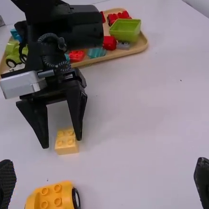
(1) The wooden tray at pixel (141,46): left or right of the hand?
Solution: Right.
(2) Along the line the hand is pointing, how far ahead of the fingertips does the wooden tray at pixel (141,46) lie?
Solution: ~37.9 centimeters.
